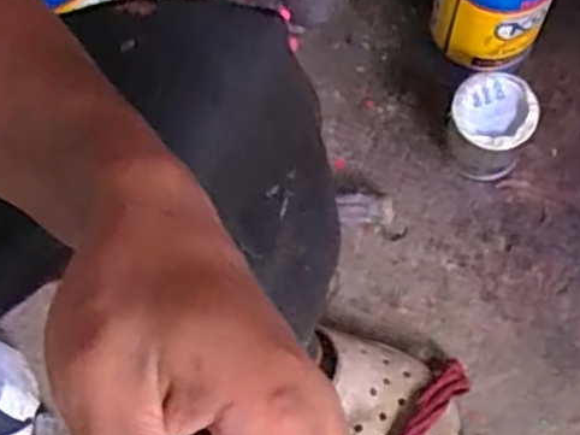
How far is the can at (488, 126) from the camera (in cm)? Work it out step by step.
Edges: (493, 71), (493, 181)
Physical size ≈ 10.2 cm
Size in the image = 181 − 71 = 110 px
Focal length ≈ 840 px
Depth = focal length × physical size / size in the image = 840 × 10.2 / 110 = 77.9 cm
